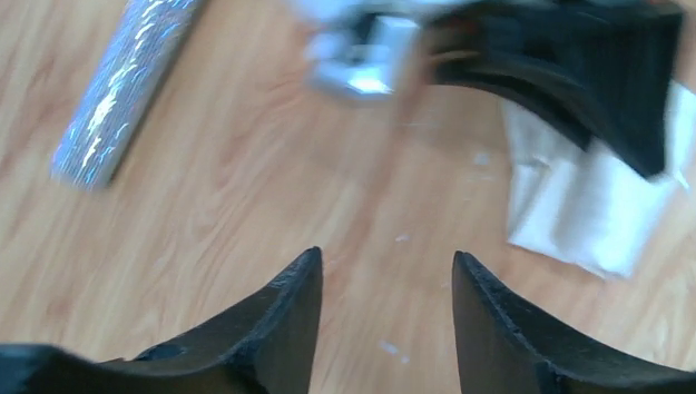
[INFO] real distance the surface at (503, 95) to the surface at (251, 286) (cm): 21.0
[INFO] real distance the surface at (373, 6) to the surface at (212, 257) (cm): 23.0
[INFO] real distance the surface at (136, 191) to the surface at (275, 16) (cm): 16.8
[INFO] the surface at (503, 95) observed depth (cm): 23.7
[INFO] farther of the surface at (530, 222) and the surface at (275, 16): surface at (275, 16)
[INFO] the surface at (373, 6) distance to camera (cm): 18.2
